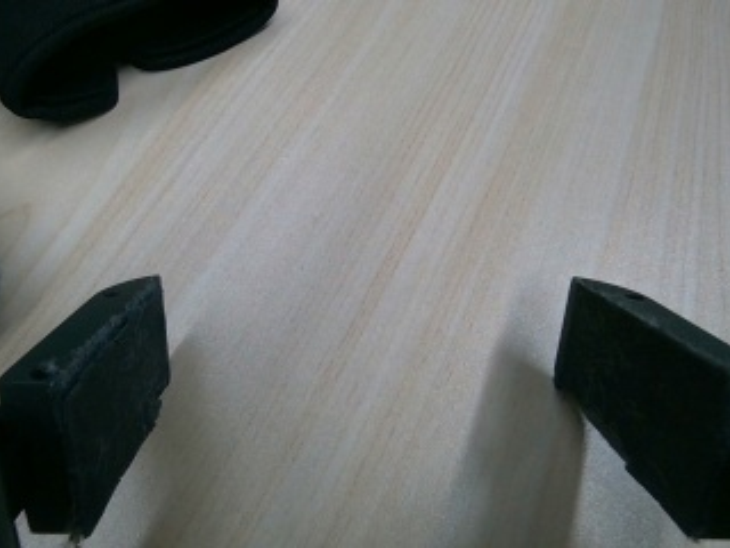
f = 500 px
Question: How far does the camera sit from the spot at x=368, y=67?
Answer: 14.8cm or so.

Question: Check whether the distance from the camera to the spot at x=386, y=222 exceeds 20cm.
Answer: no

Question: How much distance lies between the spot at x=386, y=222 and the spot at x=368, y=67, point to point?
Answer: Looks like 5.5cm.

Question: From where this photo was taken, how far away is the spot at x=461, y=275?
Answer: It's roughly 11.8cm from the lens.

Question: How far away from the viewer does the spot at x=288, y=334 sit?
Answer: The depth is 10.8cm.

